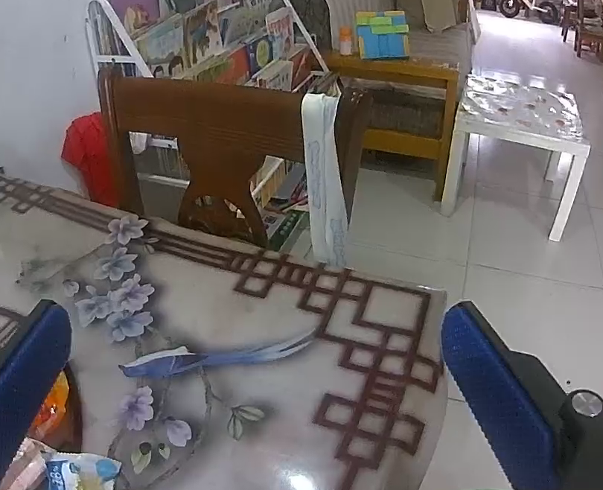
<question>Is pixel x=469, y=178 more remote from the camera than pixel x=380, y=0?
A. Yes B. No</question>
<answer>B</answer>
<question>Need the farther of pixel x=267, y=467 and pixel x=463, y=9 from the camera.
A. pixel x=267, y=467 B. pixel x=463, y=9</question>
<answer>B</answer>
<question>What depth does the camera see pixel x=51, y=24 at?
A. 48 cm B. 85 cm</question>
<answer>B</answer>
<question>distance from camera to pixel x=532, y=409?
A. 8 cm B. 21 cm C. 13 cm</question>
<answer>A</answer>
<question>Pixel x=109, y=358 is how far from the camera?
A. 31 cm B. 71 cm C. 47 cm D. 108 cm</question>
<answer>C</answer>
